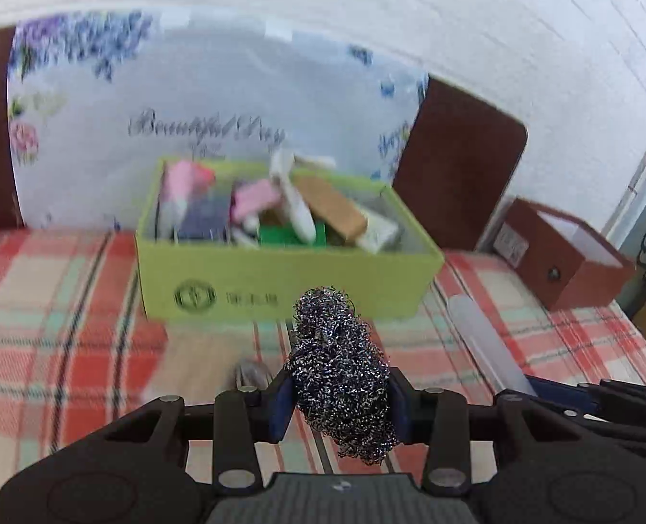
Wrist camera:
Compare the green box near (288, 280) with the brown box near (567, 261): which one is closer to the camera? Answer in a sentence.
The green box is closer to the camera.

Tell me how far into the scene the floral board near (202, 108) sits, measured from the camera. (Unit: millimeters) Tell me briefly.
Close to 338 mm.

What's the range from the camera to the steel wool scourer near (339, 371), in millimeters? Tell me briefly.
About 130 mm from the camera.

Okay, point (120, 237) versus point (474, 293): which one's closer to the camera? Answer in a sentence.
Point (120, 237) is the nearer one.

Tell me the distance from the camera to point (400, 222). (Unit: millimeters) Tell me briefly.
Close to 411 mm.

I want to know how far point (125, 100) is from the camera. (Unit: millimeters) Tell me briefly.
Looks like 302 mm.

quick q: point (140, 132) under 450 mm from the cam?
Yep

